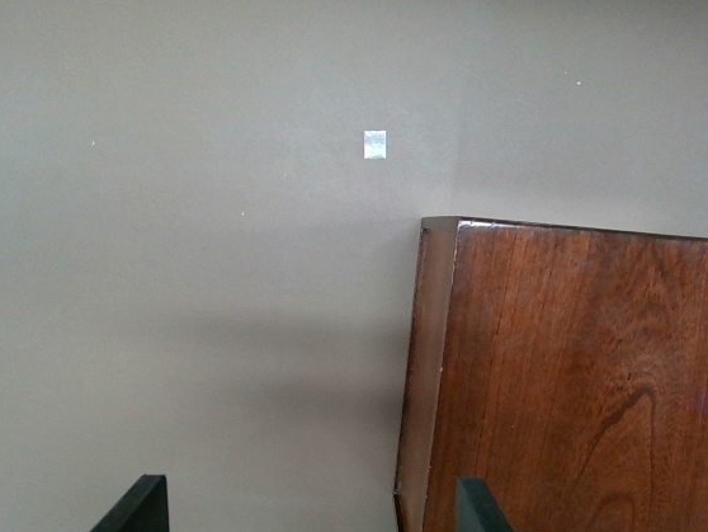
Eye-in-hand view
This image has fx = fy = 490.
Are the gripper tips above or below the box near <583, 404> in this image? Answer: below
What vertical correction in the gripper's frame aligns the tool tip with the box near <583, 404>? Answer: down: 2.9 centimetres
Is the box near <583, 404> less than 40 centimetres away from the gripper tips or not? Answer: yes
